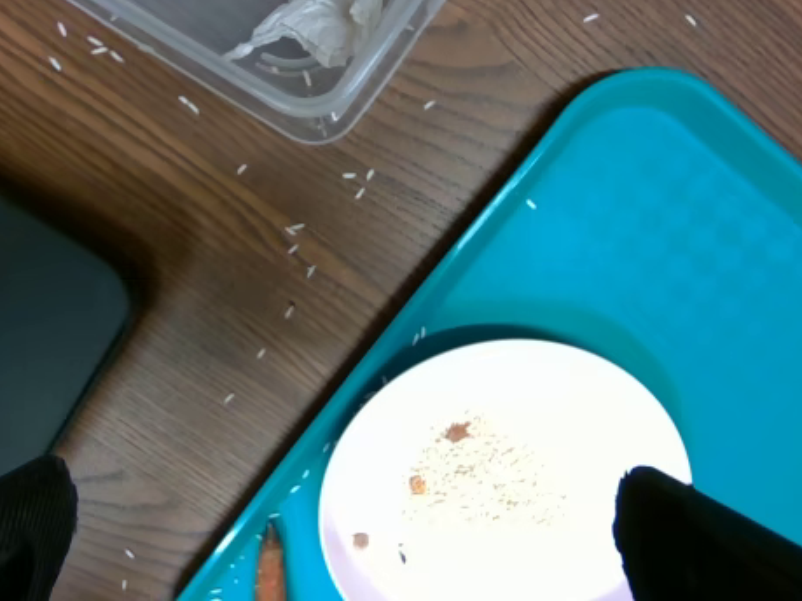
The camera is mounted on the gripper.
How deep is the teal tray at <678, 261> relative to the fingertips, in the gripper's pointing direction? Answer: 0.185 meters
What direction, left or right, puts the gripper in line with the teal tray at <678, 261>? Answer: Right
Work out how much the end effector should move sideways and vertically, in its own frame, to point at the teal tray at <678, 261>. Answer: 0.164 meters to the right, 0.038 meters down
